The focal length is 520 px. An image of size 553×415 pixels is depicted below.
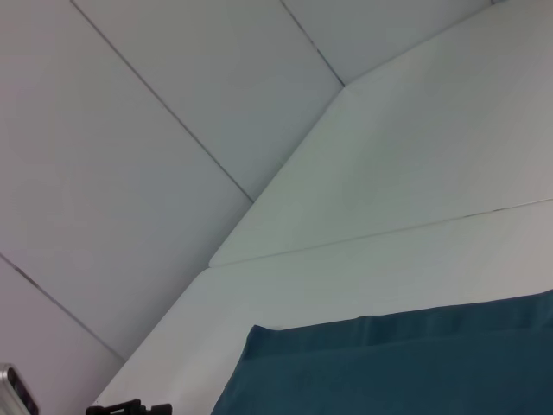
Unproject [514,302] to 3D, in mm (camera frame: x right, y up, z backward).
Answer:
(169, -67, -382)

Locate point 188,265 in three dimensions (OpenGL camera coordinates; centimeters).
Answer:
(-17.6, -10.6, -99.4)

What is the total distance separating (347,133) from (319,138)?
117mm

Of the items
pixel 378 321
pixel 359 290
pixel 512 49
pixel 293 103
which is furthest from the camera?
pixel 293 103

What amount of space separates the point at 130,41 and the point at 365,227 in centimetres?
64.3

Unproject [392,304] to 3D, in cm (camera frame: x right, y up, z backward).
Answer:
(10.1, -8.7, -47.9)

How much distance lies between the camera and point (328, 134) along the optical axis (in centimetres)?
105.0

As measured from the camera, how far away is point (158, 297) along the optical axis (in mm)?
955

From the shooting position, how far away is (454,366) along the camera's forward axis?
1.221 ft

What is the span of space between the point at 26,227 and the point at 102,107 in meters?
0.253

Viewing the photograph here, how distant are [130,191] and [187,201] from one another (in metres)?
0.110

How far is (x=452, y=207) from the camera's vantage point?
0.535 metres

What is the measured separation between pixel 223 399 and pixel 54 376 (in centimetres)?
44.9

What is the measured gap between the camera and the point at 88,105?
3.109ft

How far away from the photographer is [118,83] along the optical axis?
0.983m

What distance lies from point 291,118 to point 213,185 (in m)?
0.259

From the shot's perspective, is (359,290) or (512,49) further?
(512,49)

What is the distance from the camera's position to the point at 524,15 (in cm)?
81.1

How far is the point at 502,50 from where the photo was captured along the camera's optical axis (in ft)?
2.503

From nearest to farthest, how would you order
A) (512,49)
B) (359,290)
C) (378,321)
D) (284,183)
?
(378,321)
(359,290)
(512,49)
(284,183)

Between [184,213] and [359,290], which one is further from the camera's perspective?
[184,213]

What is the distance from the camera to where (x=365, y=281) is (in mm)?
543

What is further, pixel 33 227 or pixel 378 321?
pixel 33 227
